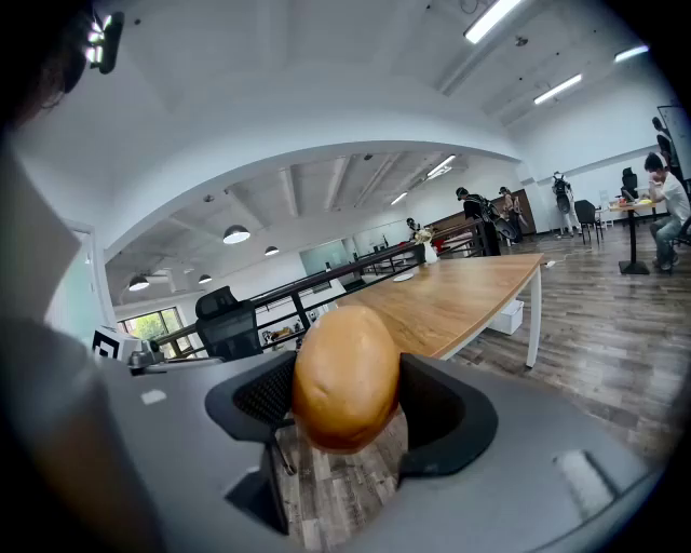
Operator: From point <202, 265>, how far is point <429, 292>? [centimeters]
Robot: About 782.4 centimetres
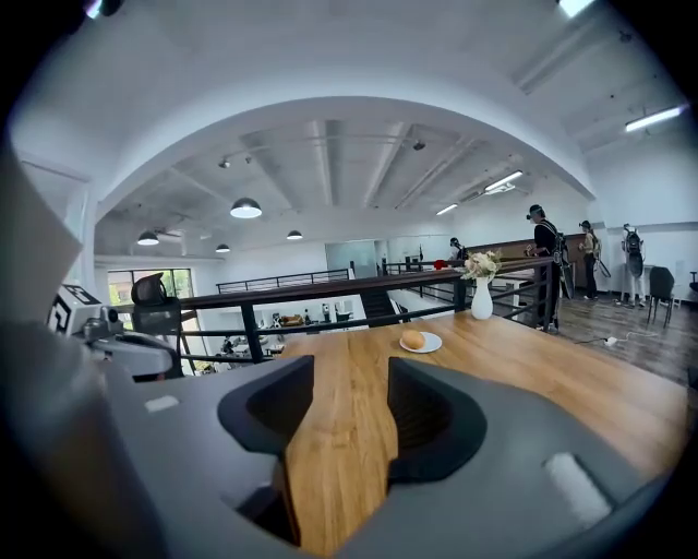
Operator: From point <414, 146>, how far is point <480, 145>? [centimeters]
Robot: About 182.0 centimetres
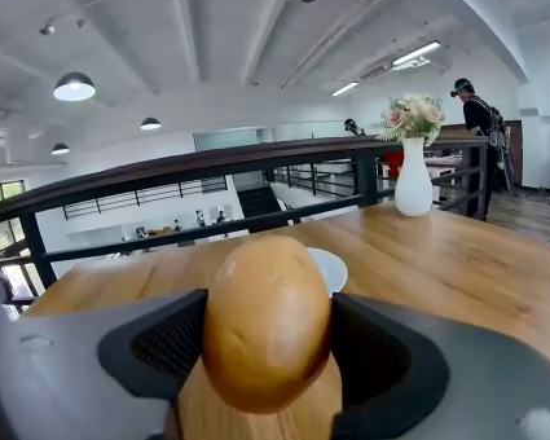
Operator: From point <435, 88>, how far is point <392, 47>? [centimeters]
Robot: About 129.7 centimetres
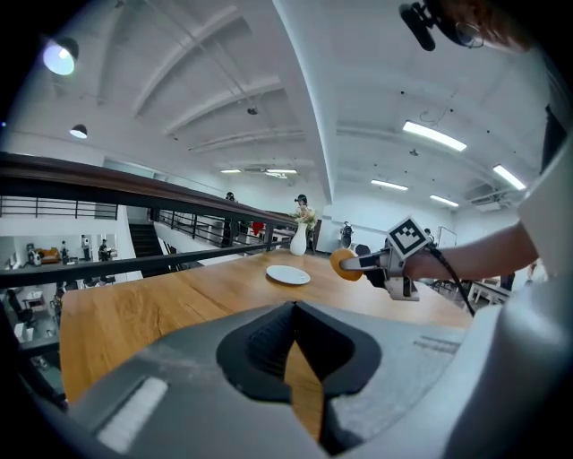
Operator: From point <334, 259>, how far is point <391, 310>? [centimeters]
Robot: About 25.1 centimetres
